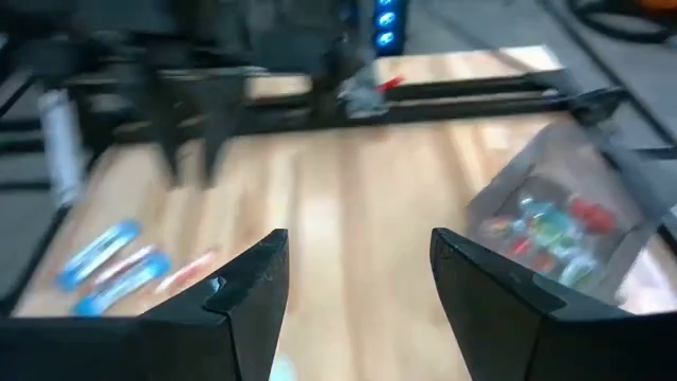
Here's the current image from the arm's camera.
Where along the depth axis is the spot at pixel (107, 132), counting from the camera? 52.6 cm
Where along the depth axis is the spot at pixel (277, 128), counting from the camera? 52.1 cm
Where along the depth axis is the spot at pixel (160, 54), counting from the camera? 21.6 cm
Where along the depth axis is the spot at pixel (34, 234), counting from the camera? 44.4 cm
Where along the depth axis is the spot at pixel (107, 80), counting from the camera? 22.1 cm
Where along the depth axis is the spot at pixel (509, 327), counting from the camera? 6.9 cm
